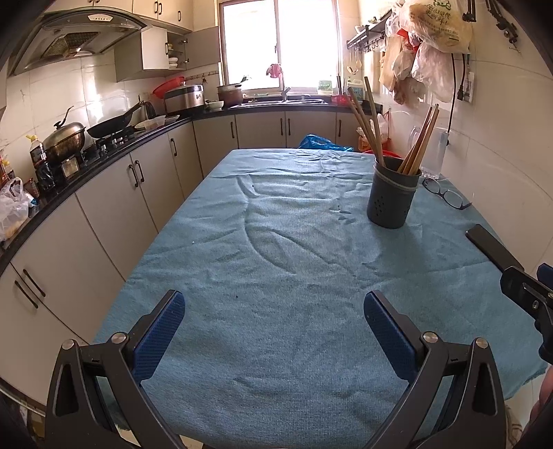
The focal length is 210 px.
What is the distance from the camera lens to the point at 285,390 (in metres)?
0.144

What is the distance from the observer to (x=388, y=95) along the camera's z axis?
3.464 ft

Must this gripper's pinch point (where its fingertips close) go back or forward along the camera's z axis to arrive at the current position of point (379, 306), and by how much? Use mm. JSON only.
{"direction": "back", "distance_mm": 39}

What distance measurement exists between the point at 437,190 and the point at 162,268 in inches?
24.32

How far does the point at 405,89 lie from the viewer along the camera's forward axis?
2.577ft

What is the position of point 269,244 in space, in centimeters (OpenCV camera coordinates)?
(-0.8, 2.0, 30.0)

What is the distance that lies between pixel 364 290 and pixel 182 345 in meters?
0.211

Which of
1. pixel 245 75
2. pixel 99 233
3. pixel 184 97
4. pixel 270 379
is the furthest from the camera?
pixel 245 75

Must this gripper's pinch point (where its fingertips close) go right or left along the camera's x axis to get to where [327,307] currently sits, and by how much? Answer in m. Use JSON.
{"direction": "right", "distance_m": 0.057}

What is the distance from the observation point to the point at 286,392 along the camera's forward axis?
0.467 feet

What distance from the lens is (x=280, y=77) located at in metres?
1.560

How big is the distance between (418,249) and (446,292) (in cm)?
8.8

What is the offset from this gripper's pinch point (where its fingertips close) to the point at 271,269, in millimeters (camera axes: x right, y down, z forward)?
(-4, 14, 135)

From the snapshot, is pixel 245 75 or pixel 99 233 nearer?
pixel 99 233

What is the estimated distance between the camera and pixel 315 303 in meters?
0.222

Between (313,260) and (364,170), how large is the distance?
361 mm

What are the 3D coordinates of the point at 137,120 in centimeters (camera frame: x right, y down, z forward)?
(-116.0, -93.1, 134.0)

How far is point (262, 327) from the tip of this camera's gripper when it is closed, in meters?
0.095

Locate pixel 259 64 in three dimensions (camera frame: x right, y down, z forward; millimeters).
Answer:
(-152, -1598, 1593)

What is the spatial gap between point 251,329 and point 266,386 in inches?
2.50

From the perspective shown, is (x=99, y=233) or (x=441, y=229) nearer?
(x=441, y=229)

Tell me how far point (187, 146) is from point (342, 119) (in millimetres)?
1154

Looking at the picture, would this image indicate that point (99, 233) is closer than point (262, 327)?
No

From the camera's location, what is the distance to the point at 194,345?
18.0 centimetres

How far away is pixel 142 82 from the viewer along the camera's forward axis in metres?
1.290

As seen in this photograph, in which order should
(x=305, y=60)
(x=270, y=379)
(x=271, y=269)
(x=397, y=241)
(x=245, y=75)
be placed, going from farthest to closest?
1. (x=245, y=75)
2. (x=305, y=60)
3. (x=397, y=241)
4. (x=271, y=269)
5. (x=270, y=379)

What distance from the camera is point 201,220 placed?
353mm
